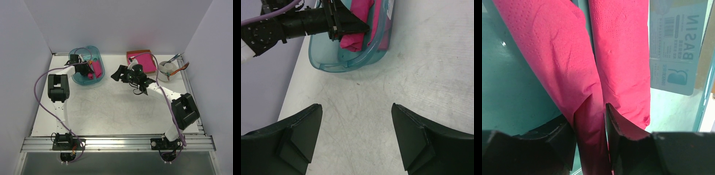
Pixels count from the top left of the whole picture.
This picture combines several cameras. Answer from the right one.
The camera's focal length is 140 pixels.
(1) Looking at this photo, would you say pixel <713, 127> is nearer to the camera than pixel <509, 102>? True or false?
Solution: false
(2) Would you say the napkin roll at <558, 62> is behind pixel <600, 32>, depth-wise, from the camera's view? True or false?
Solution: false
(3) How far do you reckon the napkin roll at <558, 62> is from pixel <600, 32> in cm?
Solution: 4.9
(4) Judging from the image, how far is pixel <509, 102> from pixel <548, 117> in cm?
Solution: 3.6
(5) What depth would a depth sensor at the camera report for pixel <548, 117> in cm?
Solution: 13.6
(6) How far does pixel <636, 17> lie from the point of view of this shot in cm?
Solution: 13.7
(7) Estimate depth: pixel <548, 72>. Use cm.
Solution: 9.8
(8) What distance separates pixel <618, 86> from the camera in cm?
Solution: 14.9
